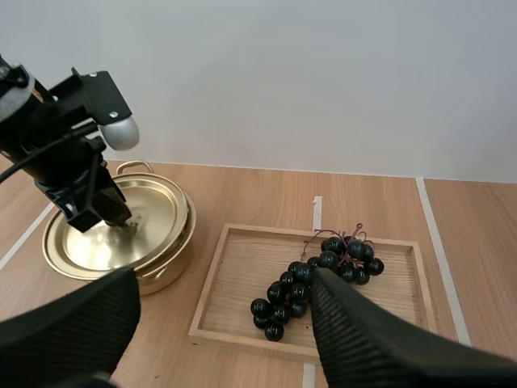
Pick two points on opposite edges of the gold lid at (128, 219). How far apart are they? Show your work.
Physical size ≈ 17.0 cm
Edge pixels: (60, 272), (176, 184)
Size in pixels = √((176 − 60)² + (272 − 184)²) = 146 px
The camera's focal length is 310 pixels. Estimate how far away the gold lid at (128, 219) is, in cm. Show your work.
Depth = focal length × physical size ÷ size in pixels = 310 × 17.0 ÷ 146 = 36.1 cm
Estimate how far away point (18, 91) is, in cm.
23.9
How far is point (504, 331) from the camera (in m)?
0.34
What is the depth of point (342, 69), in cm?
40.8
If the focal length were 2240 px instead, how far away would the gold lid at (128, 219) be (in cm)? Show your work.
Depth = focal length × physical size ÷ size in pixels = 2240 × 17.0 ÷ 146 = 260.8 cm
